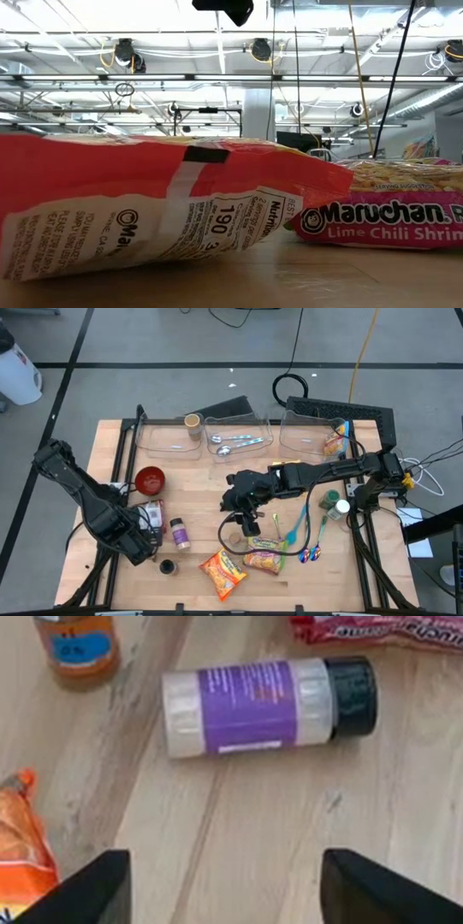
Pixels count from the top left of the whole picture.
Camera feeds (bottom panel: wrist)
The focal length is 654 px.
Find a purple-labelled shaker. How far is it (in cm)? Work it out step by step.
Pixel: (270, 705)
Endpoints: (160, 716), (377, 694)
Size in the image = √((377 − 160)² + (716 − 694)²) = 218 px
Real size ≈ 11.3 cm
Depth = focal length × real size / size in the image = 654 × 11.3 / 218 = 33.9 cm
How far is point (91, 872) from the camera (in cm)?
9.5
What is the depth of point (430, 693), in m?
0.383
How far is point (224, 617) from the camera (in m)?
0.420
